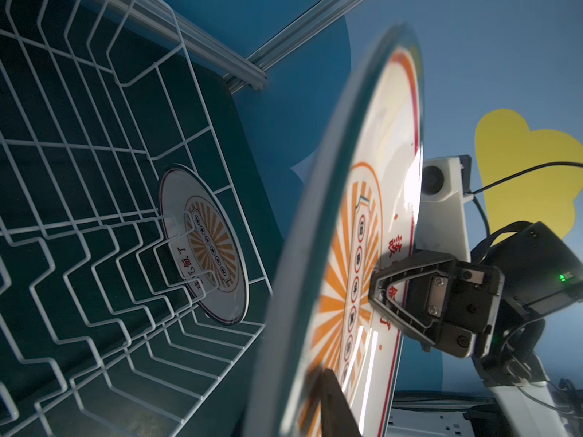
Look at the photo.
Does the camera see point column 437, row 90 at a greater distance than point column 406, row 207? Return a boolean. -> true
Which one's nearer, point column 120, row 226 or point column 51, row 384? -> point column 51, row 384
Report the point-to-point distance between point column 68, row 338 and point column 120, row 226. Use centimetres. -> 12.5 centimeters
What's the z-distance of point column 68, row 109 from the camera, in centimetres? -> 30.6 centimeters
Need the closer of point column 98, row 256 and point column 68, row 338 to the camera. -> point column 68, row 338
